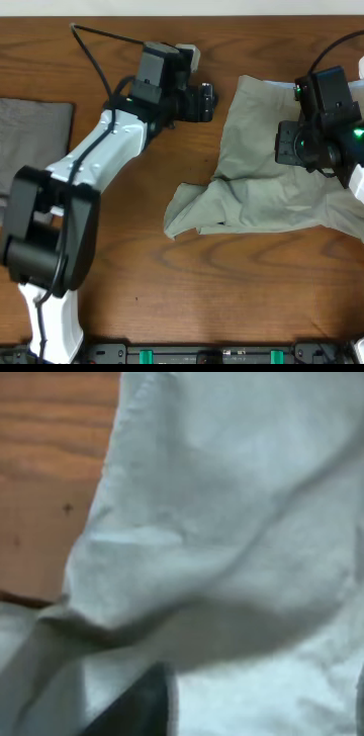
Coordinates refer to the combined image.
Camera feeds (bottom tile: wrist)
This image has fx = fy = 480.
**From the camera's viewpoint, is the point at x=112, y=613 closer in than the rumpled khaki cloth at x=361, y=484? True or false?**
False

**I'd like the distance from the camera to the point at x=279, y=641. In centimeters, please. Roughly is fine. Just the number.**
24

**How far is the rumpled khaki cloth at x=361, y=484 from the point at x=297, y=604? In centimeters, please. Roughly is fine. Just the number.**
7

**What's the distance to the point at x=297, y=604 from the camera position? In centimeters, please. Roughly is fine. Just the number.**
24

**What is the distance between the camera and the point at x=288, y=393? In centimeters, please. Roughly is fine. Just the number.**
25

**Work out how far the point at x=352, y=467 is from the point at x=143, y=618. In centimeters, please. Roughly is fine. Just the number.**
14

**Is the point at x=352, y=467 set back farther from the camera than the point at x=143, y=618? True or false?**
False

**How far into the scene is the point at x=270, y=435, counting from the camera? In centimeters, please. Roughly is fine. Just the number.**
24

